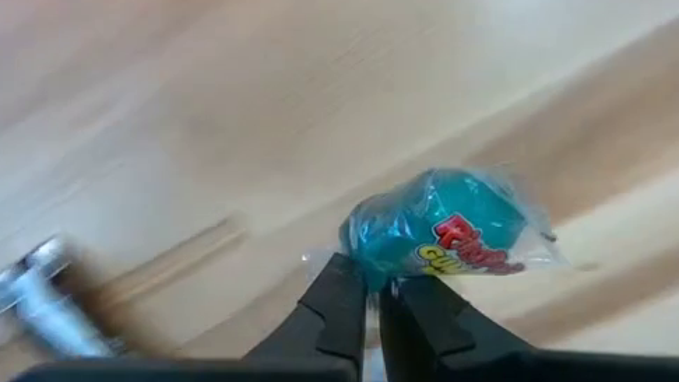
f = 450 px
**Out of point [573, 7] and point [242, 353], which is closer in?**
Point [573, 7].

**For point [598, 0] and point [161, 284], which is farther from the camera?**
Point [161, 284].

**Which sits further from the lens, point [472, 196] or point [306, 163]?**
Point [306, 163].

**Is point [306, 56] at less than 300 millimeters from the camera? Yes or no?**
Yes.

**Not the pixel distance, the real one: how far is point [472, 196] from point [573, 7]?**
~69 millimeters.

